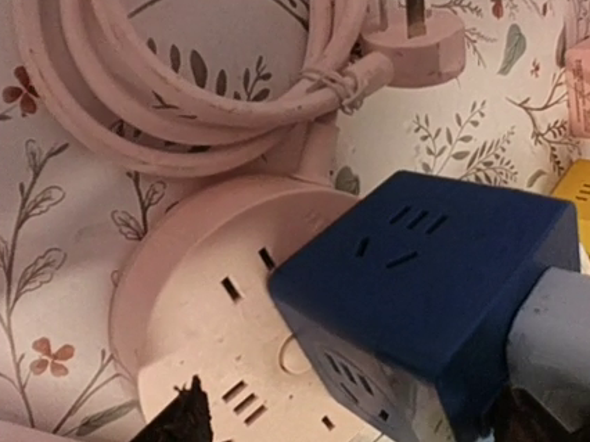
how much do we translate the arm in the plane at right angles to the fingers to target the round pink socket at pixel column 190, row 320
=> Roughly 4.1 cm left and 0.8 cm up.
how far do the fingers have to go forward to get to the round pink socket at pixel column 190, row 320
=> The round pink socket at pixel column 190, row 320 is 2.1 cm ahead.
